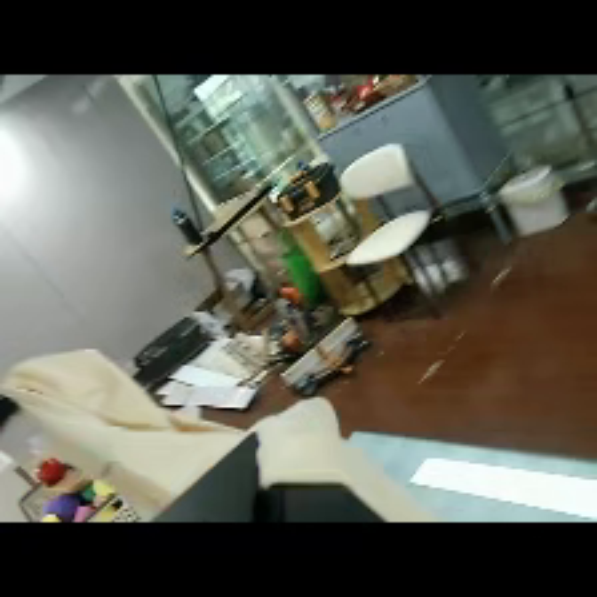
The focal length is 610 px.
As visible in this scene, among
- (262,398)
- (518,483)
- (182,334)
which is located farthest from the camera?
(182,334)

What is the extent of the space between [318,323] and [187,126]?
149.5 centimetres

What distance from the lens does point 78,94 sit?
2.79 m

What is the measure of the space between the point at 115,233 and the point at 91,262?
0.18m

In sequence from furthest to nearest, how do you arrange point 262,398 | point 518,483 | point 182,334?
point 182,334, point 262,398, point 518,483

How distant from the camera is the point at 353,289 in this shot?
2.32 metres

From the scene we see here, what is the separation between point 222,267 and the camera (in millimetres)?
2790

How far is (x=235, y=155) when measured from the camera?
3.32 m

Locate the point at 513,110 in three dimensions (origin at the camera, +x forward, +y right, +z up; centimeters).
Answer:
(244.2, 100.9, 88.6)

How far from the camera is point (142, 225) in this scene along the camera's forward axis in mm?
2900

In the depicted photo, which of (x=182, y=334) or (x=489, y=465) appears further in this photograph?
(x=182, y=334)

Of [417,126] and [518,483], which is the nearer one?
[518,483]

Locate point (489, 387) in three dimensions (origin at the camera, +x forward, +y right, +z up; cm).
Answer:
(158.3, 59.4, -14.2)

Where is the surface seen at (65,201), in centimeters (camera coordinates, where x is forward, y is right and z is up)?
(273.1, -86.7, 58.8)

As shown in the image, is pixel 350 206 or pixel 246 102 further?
pixel 246 102

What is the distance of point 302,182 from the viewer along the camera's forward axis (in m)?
2.28

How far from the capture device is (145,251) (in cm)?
289.8

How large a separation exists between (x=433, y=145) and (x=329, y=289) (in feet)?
2.20

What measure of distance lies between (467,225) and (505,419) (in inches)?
46.81

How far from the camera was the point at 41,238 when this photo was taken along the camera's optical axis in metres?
2.67

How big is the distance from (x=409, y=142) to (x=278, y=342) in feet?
3.04

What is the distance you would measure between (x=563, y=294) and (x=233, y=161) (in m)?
2.03

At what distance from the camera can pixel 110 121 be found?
286.4 cm
